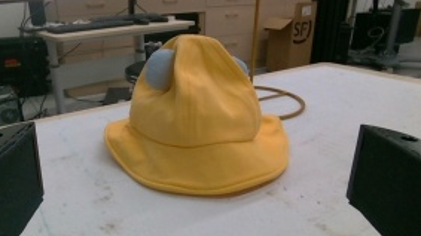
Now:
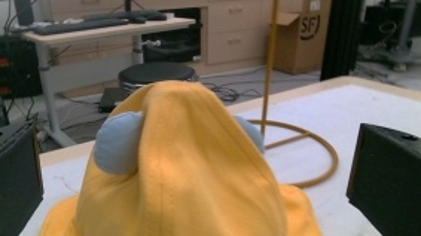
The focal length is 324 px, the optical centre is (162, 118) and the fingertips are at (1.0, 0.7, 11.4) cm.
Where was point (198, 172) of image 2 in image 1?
[208, 82]
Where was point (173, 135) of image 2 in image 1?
[192, 62]
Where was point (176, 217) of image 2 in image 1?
[197, 98]
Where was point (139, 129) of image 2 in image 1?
[172, 58]
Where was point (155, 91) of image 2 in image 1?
[181, 38]
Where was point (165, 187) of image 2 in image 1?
[190, 84]
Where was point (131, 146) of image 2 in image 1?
[169, 67]
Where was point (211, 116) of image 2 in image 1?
[216, 53]
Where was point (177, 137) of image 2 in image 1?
[195, 63]
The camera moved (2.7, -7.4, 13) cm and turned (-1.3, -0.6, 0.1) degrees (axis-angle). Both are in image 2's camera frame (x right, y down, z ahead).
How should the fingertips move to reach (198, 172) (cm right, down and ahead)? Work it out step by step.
Same point in image 1: (208, 82)
Lens distortion: small
Without the rotation = (208, 82) rotated by (1.3, 0.6, -0.1) degrees = (212, 74)
Parallax in y = 74 - 172 = -98 px
Pixels from centre = 74 - 118 = -44 px
Depth = (focal length × move down - pixels from centre × move ahead) / parallax = (324 × (-7.4) - (-44) × 13) / (-98) = (-2397.6 - (-572)) / (-98) = -1825.6 / (-98) = 18.6 cm
Right of the camera = (x - centre x) × depth / focal length = (198 - 162) × 18.6 / 324 = 2.1 cm
Down from the camera = (y - centre y) × depth / focal length = (172 - 118) × 18.6 / 324 = 3.1 cm
From the fingertips = (right, down, depth) - fingertips = (2.1, 3.1, 18.6) - (1.0, 0.7, 11.4) = (1.1, 2.4, 7.2) cm
Would closing now pinch that exact spot? no
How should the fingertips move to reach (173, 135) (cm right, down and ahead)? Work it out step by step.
Same point in image 1: (192, 62)
Lens distortion: small
Without the rotation = (192, 62) rotated by (1.3, 0.6, -0.1) degrees = (195, 54)
Parallax in y = 54 - 135 = -81 px
Pixels from centre = 54 - 118 = -64 px
Depth = (focal length × move down - pixels from centre × move ahead) / parallax = (324 × (-7.4) - (-64) × 13) / (-81) = (-2397.6 - (-832)) / (-81) = -1565.6 / (-81) = 19.3 cm
Right of the camera = (x - centre x) × depth / focal length = (173 - 162) × 19.3 / 324 = 0.7 cm
Down from the camera = (y - centre y) × depth / focal length = (135 - 118) × 19.3 / 324 = 1.0 cm
From the fingertips = (right, down, depth) - fingertips = (0.7, 1.0, 19.3) - (1.0, 0.7, 11.4) = (-0.3, 0.3, 7.9) cm
Would closing now pinch that exact spot? no
